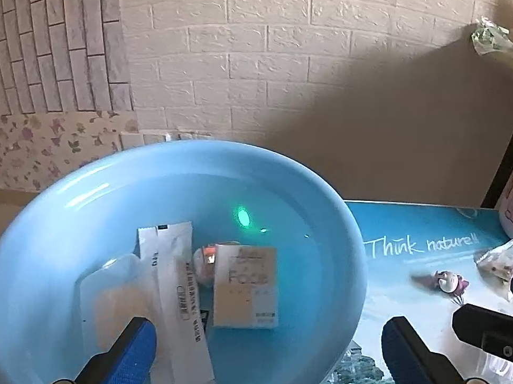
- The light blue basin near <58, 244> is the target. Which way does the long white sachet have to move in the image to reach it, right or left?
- Left.
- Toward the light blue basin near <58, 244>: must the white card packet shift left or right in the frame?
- Left.
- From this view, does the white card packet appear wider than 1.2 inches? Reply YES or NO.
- YES.
